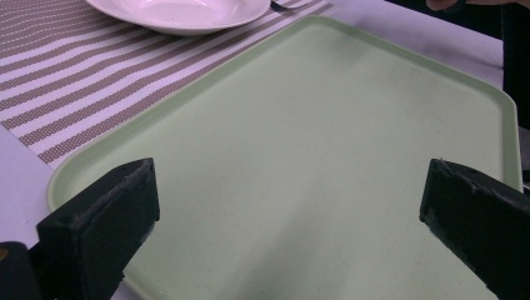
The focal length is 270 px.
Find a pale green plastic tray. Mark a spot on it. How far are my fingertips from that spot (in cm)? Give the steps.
Where the fingertips would meet: at (288, 168), depth ≈ 11.4 cm
Pale green plastic tray: at (325, 155), depth ≈ 21.8 cm
Forward = object depth − fingertip depth = 21.8 − 11.4 = 10.4 cm
Right of the fingertips ≈ 3.9 cm
Down from the fingertips ≈ -0.3 cm
Total distance = √(forward² + right² + down²) = √(10.4² + 3.9² + (-0.3)²) = 11.1 cm
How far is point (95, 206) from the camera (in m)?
0.060
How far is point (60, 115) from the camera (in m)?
0.206
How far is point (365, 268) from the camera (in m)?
0.162
